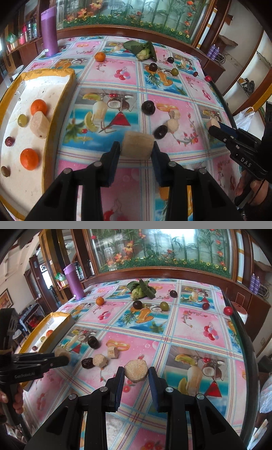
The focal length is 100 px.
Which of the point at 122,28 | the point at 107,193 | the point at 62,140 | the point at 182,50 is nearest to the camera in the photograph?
the point at 107,193

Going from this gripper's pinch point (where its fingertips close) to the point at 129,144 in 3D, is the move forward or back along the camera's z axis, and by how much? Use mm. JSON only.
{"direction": "back", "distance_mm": 22}

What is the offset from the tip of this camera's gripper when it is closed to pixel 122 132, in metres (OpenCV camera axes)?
(-0.019, -0.011, 0.033)

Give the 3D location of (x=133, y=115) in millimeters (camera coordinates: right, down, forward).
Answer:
(-2, -4, 185)

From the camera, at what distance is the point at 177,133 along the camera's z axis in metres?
0.184

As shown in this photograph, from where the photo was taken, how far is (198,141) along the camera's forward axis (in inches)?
7.21

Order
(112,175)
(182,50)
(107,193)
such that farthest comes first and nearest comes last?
(182,50) → (107,193) → (112,175)

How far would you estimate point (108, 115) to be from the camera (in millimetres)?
174

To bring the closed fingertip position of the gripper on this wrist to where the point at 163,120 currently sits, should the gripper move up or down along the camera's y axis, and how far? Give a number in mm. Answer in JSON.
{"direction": "up", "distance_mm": 29}

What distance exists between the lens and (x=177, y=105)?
0.729 ft

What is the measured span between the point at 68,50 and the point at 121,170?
0.450 metres

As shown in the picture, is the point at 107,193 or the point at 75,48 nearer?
the point at 107,193

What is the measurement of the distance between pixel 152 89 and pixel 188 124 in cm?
11.2

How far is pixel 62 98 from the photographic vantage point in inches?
5.12

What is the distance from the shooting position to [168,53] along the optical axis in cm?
37.5

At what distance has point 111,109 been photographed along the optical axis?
18.1cm

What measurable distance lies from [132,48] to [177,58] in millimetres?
208

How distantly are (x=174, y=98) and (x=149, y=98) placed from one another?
6.9cm

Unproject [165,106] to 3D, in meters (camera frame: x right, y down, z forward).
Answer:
(0.065, -0.022, 0.212)

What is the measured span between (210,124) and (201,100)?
0.443ft

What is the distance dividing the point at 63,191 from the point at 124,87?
0.691ft

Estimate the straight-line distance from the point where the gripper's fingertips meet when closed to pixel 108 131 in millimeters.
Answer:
51

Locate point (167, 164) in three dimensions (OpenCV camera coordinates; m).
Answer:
(0.026, 0.037, 0.073)

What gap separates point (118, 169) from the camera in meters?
0.132

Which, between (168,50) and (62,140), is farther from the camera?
(168,50)

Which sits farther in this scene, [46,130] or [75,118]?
[75,118]

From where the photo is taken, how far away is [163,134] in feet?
0.526
